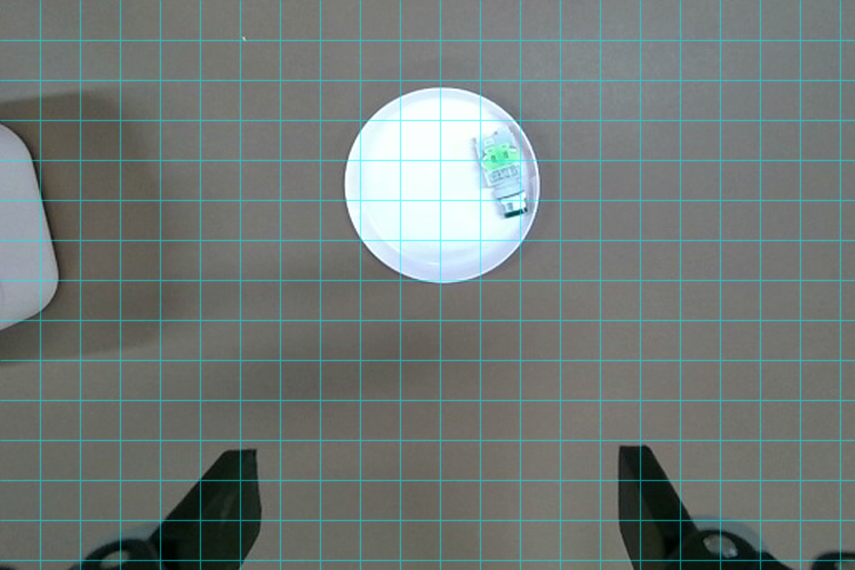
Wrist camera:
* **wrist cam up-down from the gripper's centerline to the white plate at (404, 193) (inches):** up: 2.0
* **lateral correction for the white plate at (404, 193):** left
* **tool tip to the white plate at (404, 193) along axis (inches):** 17.4
